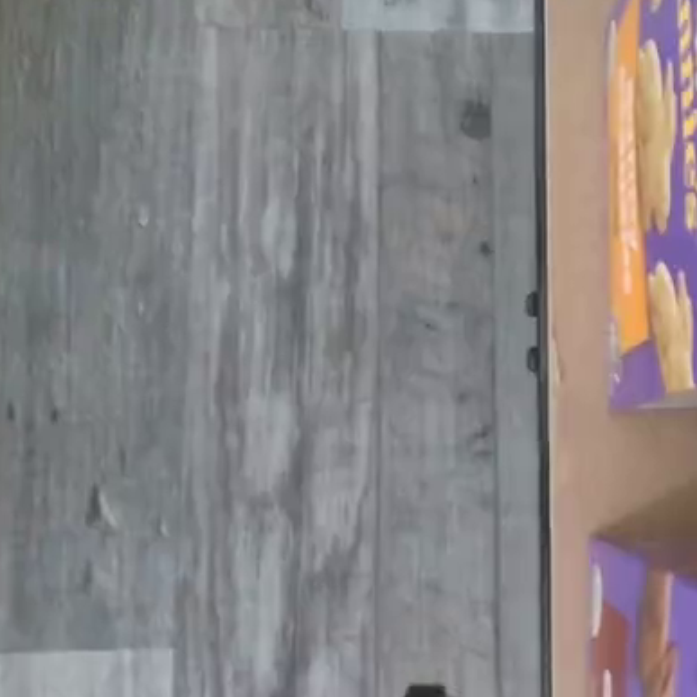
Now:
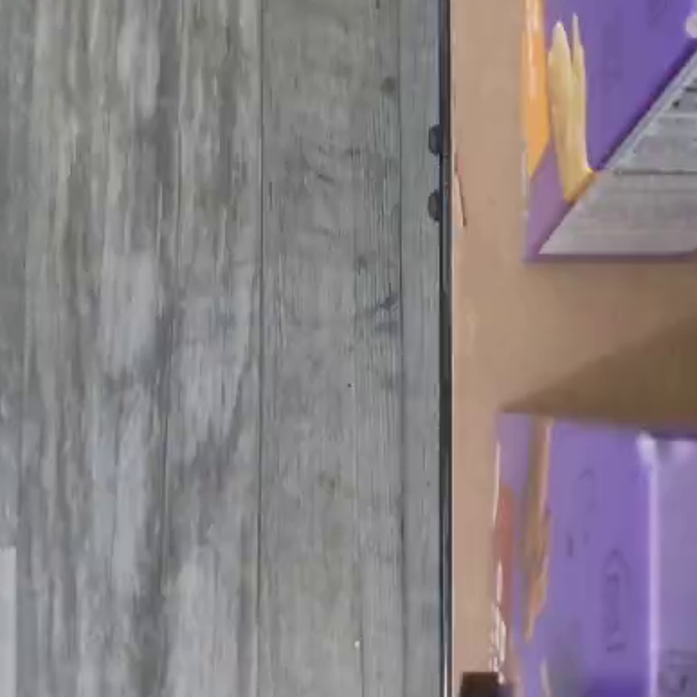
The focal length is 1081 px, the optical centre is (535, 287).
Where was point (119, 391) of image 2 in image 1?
[261, 512]
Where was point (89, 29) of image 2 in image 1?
[237, 207]
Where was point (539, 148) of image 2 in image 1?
[635, 338]
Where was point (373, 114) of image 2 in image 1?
[471, 273]
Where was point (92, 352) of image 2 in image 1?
[239, 478]
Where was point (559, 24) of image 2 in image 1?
[662, 263]
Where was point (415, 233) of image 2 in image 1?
[507, 373]
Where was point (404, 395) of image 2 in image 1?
[498, 513]
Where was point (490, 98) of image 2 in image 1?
[580, 275]
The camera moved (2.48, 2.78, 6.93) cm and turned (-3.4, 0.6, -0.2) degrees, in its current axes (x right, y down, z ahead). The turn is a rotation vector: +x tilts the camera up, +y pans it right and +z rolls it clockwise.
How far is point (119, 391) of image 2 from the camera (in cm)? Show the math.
Match in image 1: (261, 512)
Lens distortion: small
With the camera's turn undone = (261, 512) rotated by (3.4, -0.6, 0.2) degrees = (251, 445)
Shift in x = 251 - 119 = 132 px
Pixels from centre = 251 - 535 = -284 px
Depth = (focal length × move right - pixels from centre × move ahead) / shift = (1081 × 2.48 - (-284) × 6.93) / 132 = (2680.88 - (-1968.12)) / 132 = 4649 / 132 = 35.2 cm
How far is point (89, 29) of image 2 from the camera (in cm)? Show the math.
Match in image 1: (237, 207)
Lens distortion: small
With the camera's turn undone = (237, 207) rotated by (3.4, -0.6, 0.2) degrees = (223, 141)
Shift in x = 223 - 89 = 134 px
Pixels from centre = 223 - 535 = -312 px
Depth = (focal length × move right - pixels from centre × move ahead) / shift = (1081 × 2.48 - (-312) × 6.93) / 134 = (2680.88 - (-2162.16)) / 134 = 4843.04 / 134 = 36.1 cm
